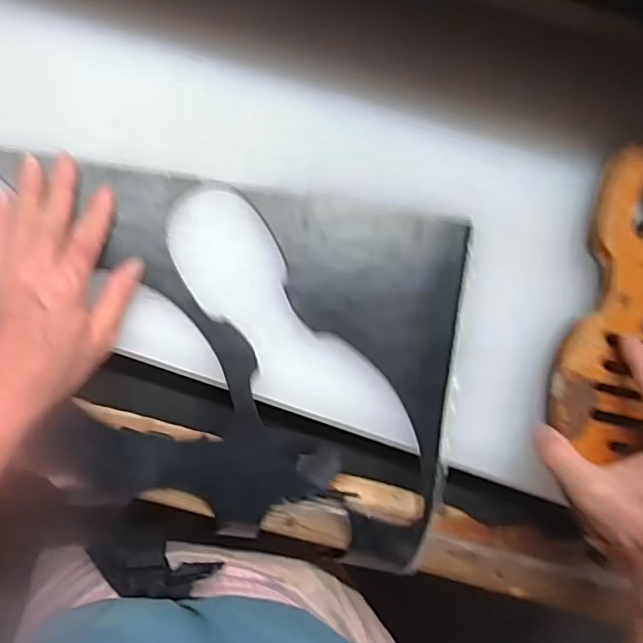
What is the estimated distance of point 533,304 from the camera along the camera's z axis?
47.3 centimetres

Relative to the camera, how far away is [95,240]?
0.37 m

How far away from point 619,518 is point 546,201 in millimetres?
232

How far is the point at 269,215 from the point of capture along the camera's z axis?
430 mm

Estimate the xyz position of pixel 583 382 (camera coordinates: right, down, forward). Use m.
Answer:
(0.183, 0.046, 0.456)

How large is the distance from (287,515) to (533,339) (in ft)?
0.77

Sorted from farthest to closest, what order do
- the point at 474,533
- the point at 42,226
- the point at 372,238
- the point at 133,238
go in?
the point at 474,533 → the point at 372,238 → the point at 133,238 → the point at 42,226

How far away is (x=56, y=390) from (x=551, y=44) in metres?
0.42

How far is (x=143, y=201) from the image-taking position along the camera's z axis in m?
0.40

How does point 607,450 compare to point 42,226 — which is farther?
point 607,450

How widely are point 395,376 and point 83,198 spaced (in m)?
0.27

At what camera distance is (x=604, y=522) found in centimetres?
41.7

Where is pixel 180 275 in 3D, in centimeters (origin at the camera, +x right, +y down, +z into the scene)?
(-10.9, -3.4, 41.1)

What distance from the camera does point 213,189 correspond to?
42.0 cm

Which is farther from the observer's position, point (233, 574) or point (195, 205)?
point (233, 574)

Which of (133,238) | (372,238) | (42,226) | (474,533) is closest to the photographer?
(42,226)

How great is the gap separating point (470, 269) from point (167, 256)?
9.28 inches

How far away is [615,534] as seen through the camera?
1.369ft

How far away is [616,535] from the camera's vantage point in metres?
0.42

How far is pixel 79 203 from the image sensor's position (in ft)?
1.24

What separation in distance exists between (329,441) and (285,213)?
188 millimetres

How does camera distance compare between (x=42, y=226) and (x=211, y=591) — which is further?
(x=211, y=591)

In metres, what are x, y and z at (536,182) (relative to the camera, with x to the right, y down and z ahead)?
(0.155, -0.104, 0.474)
